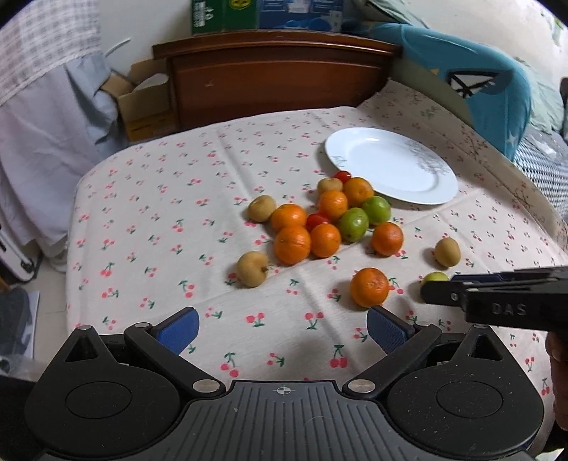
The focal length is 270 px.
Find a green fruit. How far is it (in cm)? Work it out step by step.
Location: (354, 223)
Endpoints: (343, 214), (363, 235)
Span in the image = √((363 − 343)² + (235 − 214)²) = 29 px
True span ≈ 2.7 cm
Distance from the camera = focal length × true span ÷ span in the image = 270 × 2.7 ÷ 29 = 25.1 cm
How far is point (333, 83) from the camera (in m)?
0.465
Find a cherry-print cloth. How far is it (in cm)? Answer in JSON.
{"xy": [160, 228], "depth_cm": 25.7}
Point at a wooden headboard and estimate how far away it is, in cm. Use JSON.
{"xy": [229, 76], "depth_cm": 40.4}
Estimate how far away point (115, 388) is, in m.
0.051
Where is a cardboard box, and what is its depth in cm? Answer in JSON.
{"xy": [145, 106], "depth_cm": 48.9}
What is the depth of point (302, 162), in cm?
34.6
